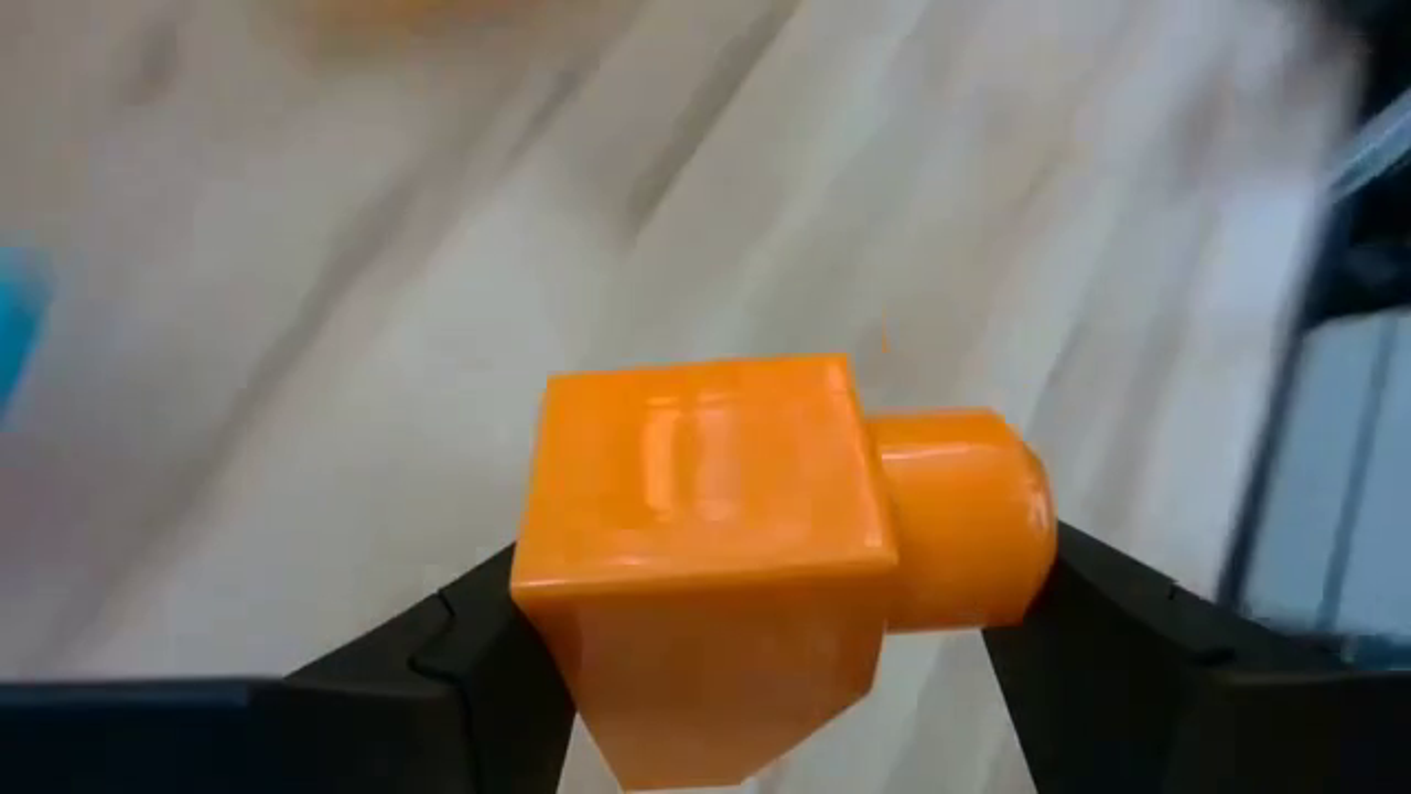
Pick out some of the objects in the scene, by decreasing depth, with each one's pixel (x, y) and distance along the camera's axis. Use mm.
blue object: [23, 287], 166 mm
orange object: [715, 563], 71 mm

